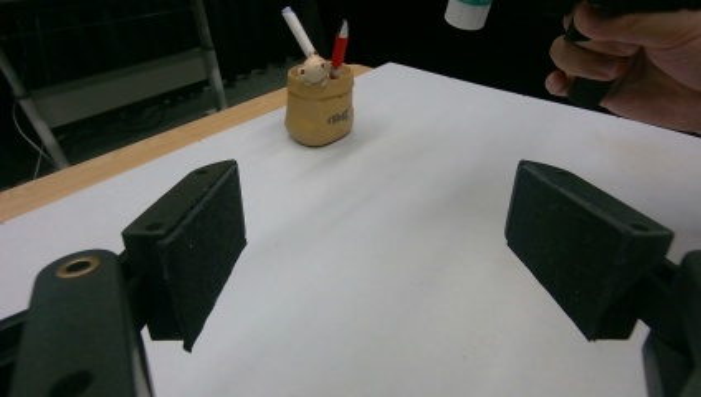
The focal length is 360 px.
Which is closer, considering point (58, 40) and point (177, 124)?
point (58, 40)

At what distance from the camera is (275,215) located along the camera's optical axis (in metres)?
0.33

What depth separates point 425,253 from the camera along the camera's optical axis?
0.955ft

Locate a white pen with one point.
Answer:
(295,27)

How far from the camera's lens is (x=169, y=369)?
0.713 ft

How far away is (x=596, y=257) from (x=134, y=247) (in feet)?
0.31

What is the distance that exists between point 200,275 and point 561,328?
24.2 centimetres

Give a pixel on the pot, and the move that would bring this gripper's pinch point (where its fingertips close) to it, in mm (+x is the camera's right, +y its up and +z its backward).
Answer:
(319, 103), offset (-43, 106, -281)

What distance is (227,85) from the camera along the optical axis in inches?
90.49

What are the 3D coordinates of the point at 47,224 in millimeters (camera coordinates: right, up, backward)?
(-272, -23, -319)

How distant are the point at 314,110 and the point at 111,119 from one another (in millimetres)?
1937

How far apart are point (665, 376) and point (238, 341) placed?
221 millimetres

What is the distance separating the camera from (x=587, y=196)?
8.3 cm

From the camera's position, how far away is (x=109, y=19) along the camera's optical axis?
165.5 cm

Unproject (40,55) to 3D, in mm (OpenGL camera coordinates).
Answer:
(-1299, 602, -1494)

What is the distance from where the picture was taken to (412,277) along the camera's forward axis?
0.892 ft

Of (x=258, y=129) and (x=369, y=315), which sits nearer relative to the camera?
(x=369, y=315)

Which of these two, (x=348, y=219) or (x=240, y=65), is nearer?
(x=348, y=219)

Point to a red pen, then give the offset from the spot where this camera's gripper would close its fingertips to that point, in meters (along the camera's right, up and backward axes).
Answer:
(338,40), offset (-0.022, 0.156, -0.236)

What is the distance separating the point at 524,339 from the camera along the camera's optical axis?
9.07 inches
